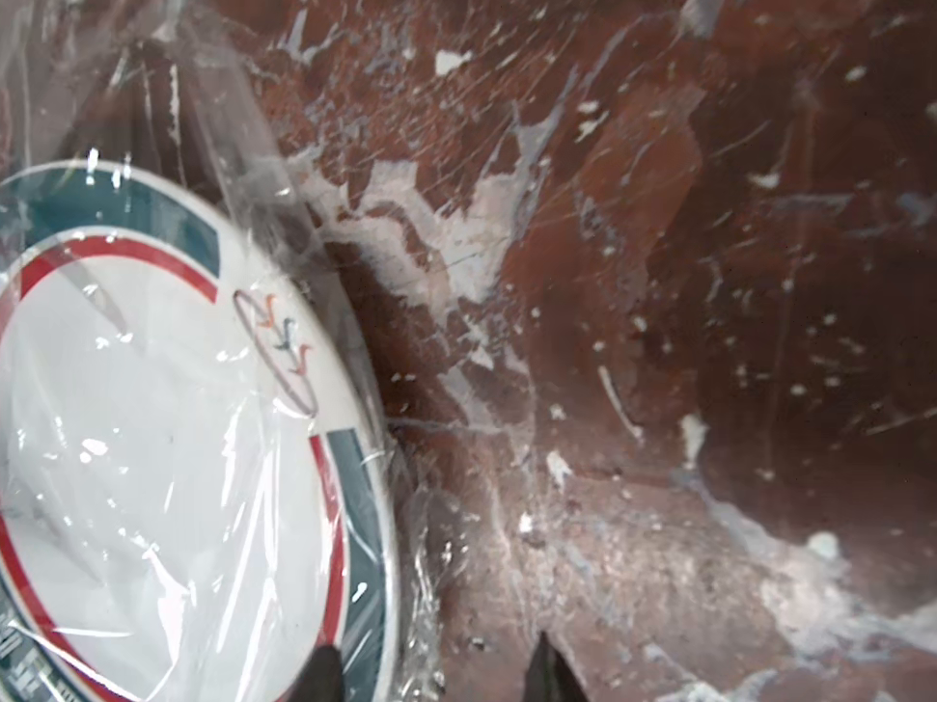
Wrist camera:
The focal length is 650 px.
Query: Teleop check — nudging the hand 5.2cm forward, would it still be short of the plastic wrap near (164, 481)? Answer in JSON.
Result: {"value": true}
Query: Do we move right or left to line up with the plastic wrap near (164, 481)? Answer in JSON.
Result: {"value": "left"}
